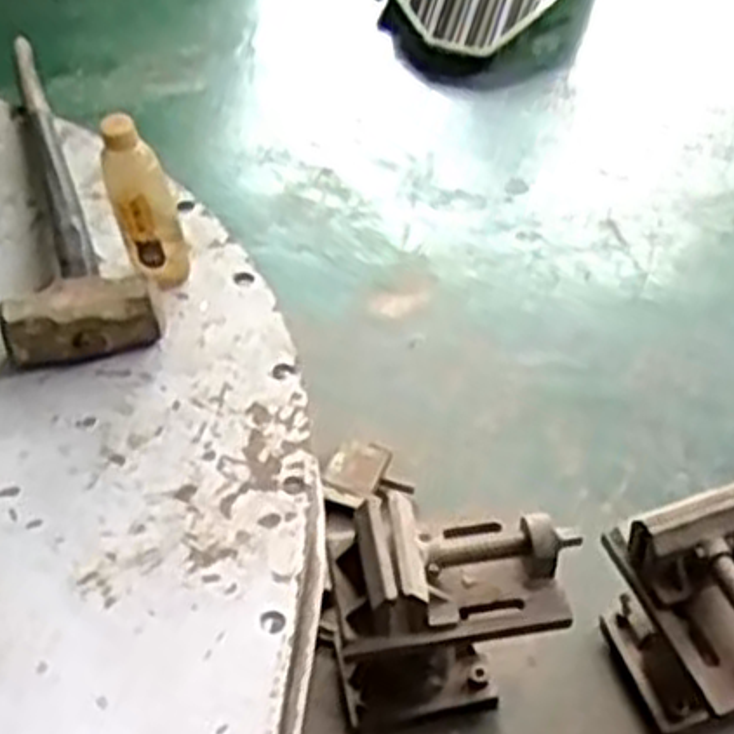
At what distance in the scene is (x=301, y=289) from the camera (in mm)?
2060

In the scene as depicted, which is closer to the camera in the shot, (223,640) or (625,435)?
(223,640)

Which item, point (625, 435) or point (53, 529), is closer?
point (53, 529)

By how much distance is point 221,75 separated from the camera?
2.48 meters

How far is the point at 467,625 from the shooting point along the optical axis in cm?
138.9

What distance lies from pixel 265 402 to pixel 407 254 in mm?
965

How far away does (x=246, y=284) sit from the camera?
1.31m

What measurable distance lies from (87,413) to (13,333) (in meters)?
0.11

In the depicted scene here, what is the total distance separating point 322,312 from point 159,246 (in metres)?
0.78

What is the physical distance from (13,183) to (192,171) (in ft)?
3.11

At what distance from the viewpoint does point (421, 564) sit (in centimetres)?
134.7

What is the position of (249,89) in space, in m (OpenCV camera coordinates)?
(-0.229, -0.543, 2.455)

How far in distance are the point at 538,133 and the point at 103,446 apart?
1.40 metres

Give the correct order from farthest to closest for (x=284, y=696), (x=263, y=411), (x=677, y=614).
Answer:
(x=677, y=614) → (x=263, y=411) → (x=284, y=696)

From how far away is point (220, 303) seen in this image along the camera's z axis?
128.6cm

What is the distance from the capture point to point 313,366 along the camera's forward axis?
1994 mm

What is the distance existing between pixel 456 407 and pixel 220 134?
0.78 metres

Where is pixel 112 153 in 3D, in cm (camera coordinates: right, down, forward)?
(-24.1, -20.1, 118.7)

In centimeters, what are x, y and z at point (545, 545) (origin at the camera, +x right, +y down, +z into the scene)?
(20.8, 20.8, 140.7)

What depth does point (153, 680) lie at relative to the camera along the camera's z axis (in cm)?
100.1

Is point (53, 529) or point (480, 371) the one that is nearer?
point (53, 529)

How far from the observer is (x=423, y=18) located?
96.98 inches

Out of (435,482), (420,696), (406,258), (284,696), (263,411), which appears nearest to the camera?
(284,696)
